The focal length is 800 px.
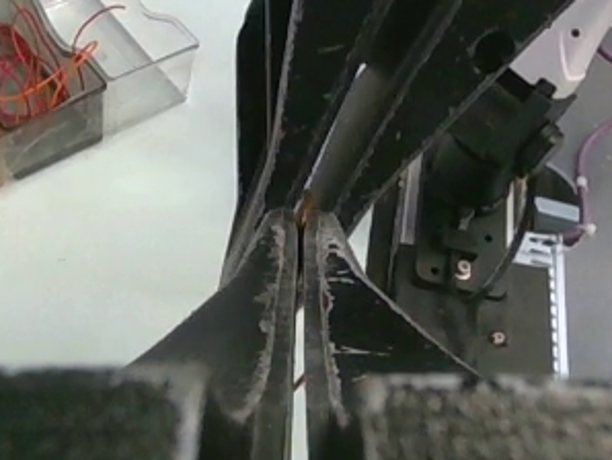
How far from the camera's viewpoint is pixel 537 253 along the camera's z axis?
63.1 cm

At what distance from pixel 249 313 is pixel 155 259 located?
48.8 centimetres

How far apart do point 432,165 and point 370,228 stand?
73 millimetres

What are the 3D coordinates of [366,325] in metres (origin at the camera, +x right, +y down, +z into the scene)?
(0.007, 0.011, 0.093)

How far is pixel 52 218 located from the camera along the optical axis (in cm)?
57.6

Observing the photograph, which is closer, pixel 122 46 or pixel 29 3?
pixel 29 3

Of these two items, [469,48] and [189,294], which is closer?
[469,48]

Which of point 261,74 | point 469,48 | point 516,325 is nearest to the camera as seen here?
point 469,48

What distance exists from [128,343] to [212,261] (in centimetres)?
8.4

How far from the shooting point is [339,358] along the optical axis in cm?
8.3

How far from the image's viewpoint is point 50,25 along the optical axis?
61.1 centimetres

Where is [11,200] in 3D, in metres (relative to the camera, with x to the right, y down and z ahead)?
(-0.212, -0.022, 0.579)

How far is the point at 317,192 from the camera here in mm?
173

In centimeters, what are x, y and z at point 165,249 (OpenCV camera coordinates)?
(-10.1, 1.3, 58.0)

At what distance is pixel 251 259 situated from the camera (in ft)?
0.388

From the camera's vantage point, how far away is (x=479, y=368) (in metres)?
0.566

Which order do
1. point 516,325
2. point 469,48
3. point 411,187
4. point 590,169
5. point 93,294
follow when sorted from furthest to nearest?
point 590,169
point 411,187
point 516,325
point 93,294
point 469,48

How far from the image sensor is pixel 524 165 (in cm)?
55.1

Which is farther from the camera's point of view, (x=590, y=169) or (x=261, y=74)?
(x=590, y=169)

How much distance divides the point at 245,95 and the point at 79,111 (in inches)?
15.77

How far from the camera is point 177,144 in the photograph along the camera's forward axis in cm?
63.1

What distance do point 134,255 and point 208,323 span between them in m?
0.490

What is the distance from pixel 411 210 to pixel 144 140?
216 millimetres
